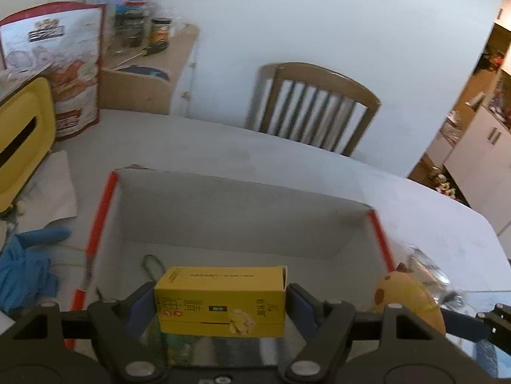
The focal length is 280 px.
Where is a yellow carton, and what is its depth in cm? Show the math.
Location: (201, 301)
Edges: (156, 302), (285, 301)
Apparent size = sqrt((285 - 156)**2 + (302 - 301)**2) = 129 px
Actual size ~ 6.3 cm
Depth = focal length * actual size / apparent size = 280 * 6.3 / 129 = 13.7 cm
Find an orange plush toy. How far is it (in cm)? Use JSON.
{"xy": [398, 287], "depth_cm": 16.6}
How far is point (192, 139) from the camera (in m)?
0.469
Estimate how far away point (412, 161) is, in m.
1.270
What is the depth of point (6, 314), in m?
0.214
